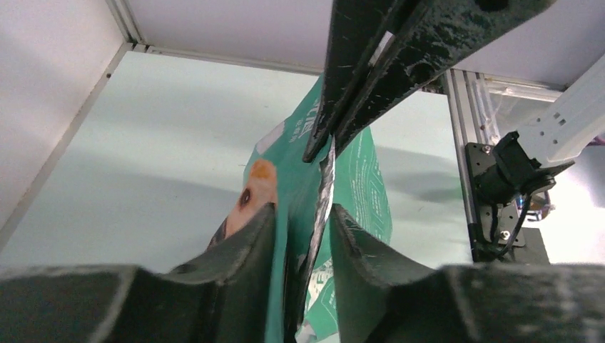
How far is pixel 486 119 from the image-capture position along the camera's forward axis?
0.635 metres

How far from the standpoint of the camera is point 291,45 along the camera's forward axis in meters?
0.699

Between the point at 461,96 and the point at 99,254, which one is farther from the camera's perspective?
the point at 461,96

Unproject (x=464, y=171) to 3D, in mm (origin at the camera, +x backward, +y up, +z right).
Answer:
(-568, 1, 297)

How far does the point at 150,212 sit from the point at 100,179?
0.363 ft

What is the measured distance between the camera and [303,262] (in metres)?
0.121

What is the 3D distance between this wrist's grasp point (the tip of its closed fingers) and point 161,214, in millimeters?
409

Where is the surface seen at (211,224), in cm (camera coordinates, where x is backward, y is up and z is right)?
(-48.4, -8.3, -14.7)

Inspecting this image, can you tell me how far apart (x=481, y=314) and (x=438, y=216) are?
537mm

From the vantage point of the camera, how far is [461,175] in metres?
0.567

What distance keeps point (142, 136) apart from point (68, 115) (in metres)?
0.145

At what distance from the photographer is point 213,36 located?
2.296 feet

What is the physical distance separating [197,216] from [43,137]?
30.3cm

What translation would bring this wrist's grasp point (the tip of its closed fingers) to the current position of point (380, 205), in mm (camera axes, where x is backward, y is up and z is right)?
(-116, -11, 68)

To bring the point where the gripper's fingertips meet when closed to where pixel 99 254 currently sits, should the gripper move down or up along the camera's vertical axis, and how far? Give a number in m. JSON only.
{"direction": "down", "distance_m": 0.103}

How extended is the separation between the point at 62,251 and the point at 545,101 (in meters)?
0.961

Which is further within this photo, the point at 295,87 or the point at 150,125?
the point at 295,87

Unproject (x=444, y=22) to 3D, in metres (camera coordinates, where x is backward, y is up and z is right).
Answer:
(-0.090, 0.044, 0.041)

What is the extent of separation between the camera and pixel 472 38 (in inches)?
3.56

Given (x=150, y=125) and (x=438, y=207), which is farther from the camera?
(x=150, y=125)

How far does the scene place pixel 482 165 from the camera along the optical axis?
567mm

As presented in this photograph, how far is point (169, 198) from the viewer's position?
502 mm

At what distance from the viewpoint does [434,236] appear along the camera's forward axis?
1.646ft

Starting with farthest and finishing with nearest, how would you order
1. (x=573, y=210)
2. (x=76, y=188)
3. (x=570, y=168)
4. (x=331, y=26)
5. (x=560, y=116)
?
(x=570, y=168)
(x=573, y=210)
(x=76, y=188)
(x=560, y=116)
(x=331, y=26)

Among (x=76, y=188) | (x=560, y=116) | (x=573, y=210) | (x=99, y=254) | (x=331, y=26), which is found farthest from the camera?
(x=573, y=210)

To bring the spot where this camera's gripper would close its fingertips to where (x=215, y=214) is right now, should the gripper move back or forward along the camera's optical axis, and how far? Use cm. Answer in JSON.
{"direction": "forward", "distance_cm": 34.4}

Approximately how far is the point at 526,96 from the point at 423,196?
38.2cm
